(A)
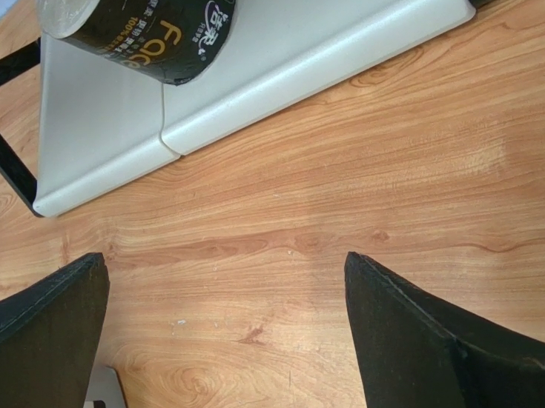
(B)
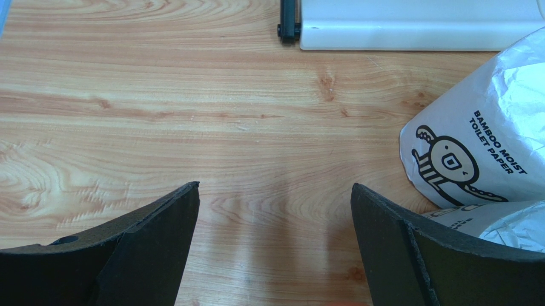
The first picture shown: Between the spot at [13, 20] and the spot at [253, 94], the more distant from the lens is the spot at [13, 20].
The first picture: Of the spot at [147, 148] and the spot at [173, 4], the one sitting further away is the spot at [147, 148].
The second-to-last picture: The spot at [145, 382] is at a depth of 38.4 centimeters.
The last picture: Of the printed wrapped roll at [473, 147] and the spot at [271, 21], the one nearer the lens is the printed wrapped roll at [473, 147].
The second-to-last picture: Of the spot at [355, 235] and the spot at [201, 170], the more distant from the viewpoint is the spot at [201, 170].
